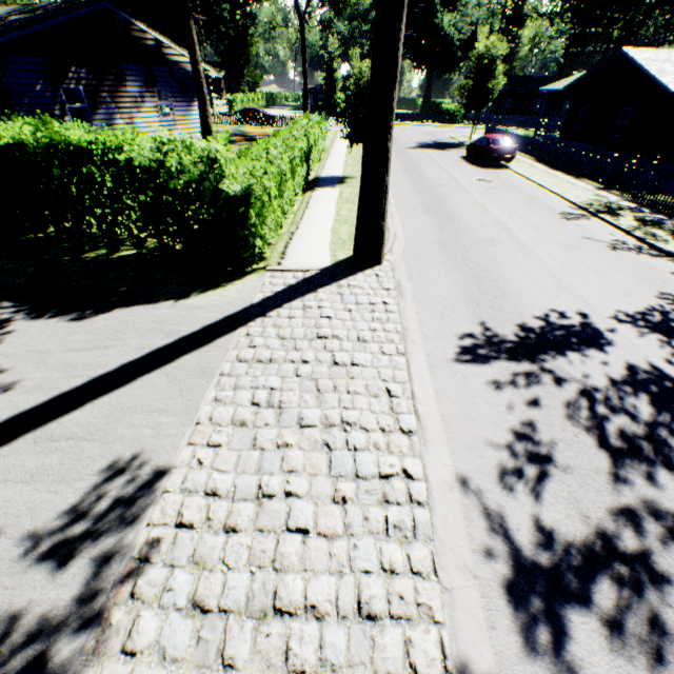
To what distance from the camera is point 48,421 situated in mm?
4797

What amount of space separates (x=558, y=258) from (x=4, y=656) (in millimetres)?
13195

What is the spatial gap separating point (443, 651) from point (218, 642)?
1.98 metres

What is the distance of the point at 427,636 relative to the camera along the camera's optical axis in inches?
120

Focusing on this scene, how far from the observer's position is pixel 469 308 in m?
7.72

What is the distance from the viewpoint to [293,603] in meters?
3.16

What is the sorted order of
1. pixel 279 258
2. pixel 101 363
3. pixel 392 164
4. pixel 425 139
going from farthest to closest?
1. pixel 425 139
2. pixel 392 164
3. pixel 279 258
4. pixel 101 363

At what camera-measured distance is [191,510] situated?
3.87 meters

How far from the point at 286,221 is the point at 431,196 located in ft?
25.1

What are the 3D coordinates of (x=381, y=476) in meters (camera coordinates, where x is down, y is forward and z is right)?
(1.76, 4.25, 0.56)

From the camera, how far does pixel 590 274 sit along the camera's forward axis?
31.0 feet

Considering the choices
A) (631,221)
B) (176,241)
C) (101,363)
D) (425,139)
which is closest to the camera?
(101,363)

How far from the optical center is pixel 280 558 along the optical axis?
11.4ft

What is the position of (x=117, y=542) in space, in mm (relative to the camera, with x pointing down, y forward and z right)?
(2191, 3586, -2336)

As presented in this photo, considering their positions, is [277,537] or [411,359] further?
[411,359]

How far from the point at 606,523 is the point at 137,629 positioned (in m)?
5.02

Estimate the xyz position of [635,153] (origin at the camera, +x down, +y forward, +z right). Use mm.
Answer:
(-11690, 21438, 18992)

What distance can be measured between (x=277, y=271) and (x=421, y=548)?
7040mm

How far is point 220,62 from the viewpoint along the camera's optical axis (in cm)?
6194

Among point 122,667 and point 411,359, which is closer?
point 122,667

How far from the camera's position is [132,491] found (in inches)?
159

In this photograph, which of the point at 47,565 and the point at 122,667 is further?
the point at 47,565

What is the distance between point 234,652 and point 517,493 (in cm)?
346
